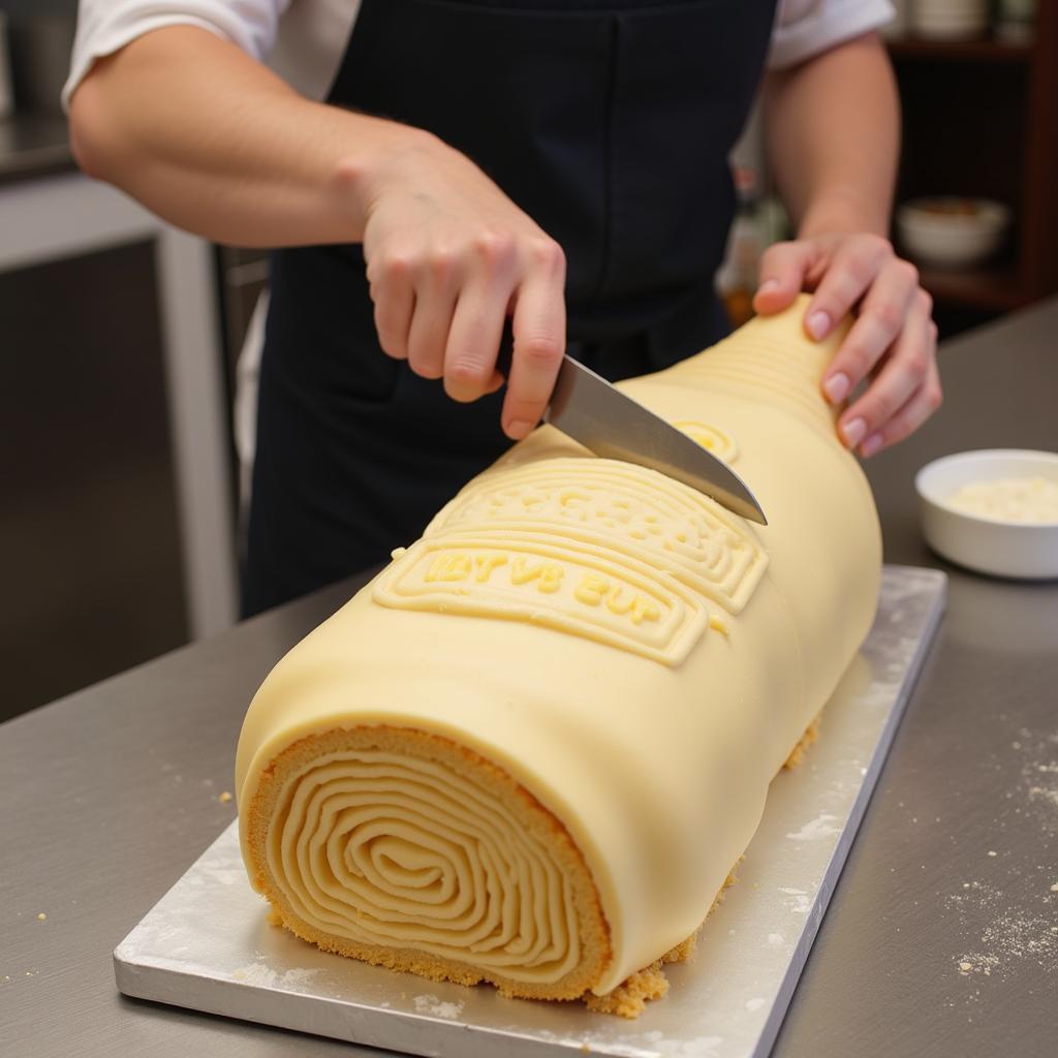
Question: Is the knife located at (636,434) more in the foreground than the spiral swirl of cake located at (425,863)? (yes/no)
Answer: No

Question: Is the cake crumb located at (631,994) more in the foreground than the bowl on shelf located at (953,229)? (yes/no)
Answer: Yes

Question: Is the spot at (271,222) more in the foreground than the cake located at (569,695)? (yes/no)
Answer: No

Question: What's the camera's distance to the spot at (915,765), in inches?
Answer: 47.6 in

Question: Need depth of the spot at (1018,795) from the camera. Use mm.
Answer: 1175 mm

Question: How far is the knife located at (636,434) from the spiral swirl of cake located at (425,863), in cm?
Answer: 26.8 cm

